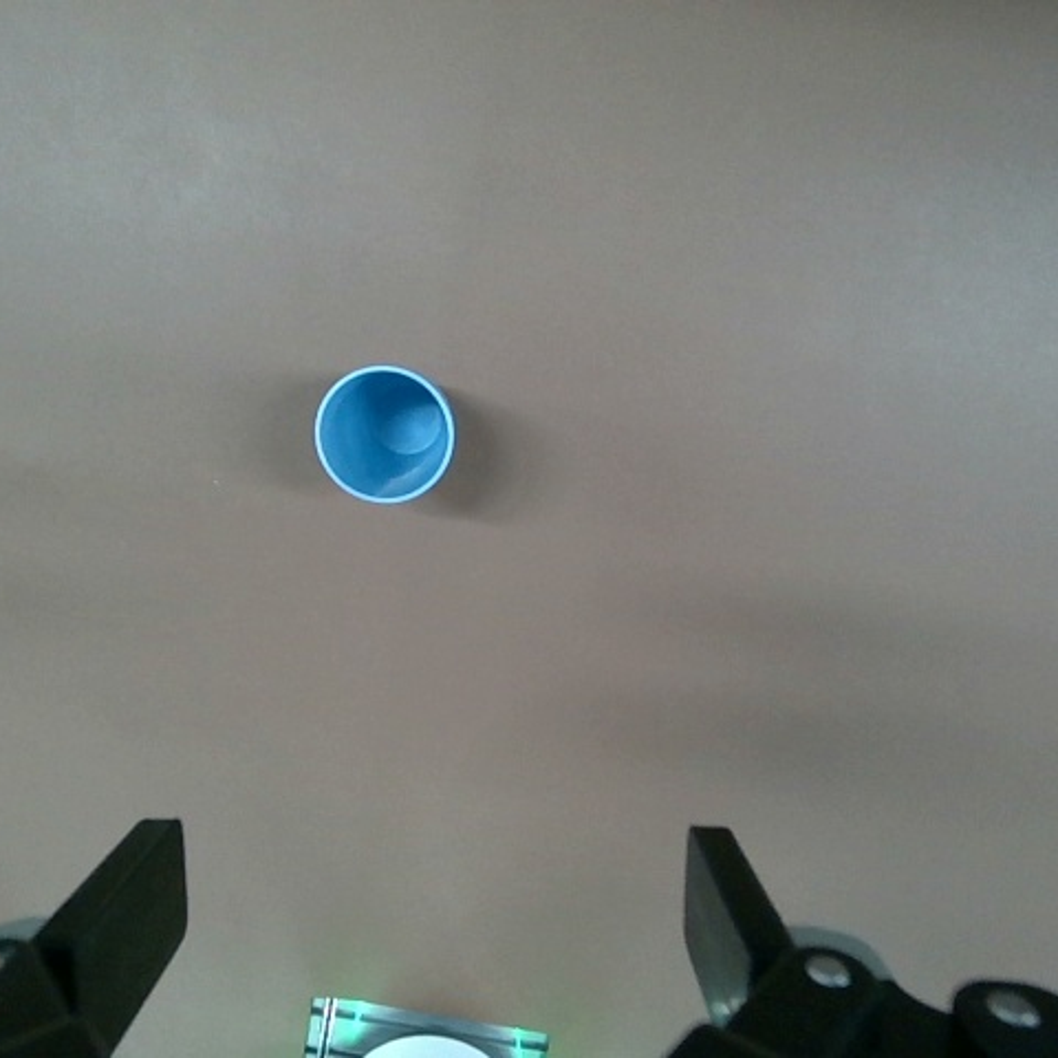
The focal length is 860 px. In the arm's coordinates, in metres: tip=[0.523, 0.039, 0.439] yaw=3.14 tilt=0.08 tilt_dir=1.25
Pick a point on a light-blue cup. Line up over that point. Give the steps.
Light-blue cup: at (384, 430)
Spot straight below the gripper: (493, 495)
Gap right in the image ≈ -0.074 m
Gap up in the image ≈ 0.046 m
Image right, in the arm's axes = (cos(yaw), sin(yaw)) = (cos(3.14), sin(3.14)) = (-1.000, 0.002)
Image up, in the arm's axes = (-sin(yaw), cos(yaw)) = (-0.002, -1.000)
Move = gap right × image right + gap up × image up = -0.074 × (-1.000, 0.002) + 0.046 × (-0.002, -1.000) = (0.074, -0.046) m
Target = tip + move = (0.523, 0.039) + (0.074, -0.046) = (0.597, -0.007) m
Length of the move = √(0.074² + (-0.046)²) = 0.087 m
Lined up before the move (within 0.02 m)? 0.087 ≥ 0.02, so no
